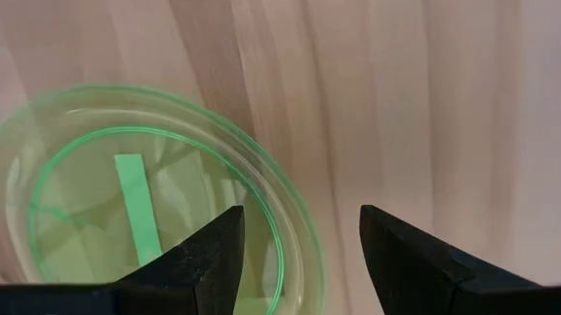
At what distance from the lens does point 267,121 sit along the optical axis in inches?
5.16

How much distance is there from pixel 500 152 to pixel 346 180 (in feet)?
0.204

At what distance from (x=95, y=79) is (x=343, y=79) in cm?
10.3

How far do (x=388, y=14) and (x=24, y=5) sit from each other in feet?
0.466

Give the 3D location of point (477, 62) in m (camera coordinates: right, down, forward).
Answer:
(0.074, -0.036, 0.120)

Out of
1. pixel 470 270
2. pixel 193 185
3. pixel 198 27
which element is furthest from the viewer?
pixel 193 185

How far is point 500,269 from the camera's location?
2.51 inches

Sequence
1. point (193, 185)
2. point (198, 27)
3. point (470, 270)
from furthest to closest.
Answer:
1. point (193, 185)
2. point (198, 27)
3. point (470, 270)

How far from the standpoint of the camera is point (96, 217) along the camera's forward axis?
152 mm

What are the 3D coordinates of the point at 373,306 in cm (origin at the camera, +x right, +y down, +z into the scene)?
(4.6, 7.4, 15.5)

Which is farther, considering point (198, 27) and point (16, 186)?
point (16, 186)

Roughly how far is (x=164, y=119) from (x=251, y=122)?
0.038m

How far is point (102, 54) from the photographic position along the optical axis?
0.415 ft

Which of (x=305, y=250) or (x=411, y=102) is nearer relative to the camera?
(x=411, y=102)

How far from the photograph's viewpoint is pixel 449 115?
126mm

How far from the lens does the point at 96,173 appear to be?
144 mm

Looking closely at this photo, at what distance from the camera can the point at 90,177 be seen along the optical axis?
0.145 m

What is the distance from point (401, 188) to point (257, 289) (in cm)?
8.4

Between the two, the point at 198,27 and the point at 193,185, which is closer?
the point at 198,27

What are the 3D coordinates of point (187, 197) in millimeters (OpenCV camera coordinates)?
(-43, 18, 144)

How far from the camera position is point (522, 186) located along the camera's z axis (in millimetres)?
132

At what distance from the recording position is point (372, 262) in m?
0.095

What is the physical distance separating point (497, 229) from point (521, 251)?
0.60 inches
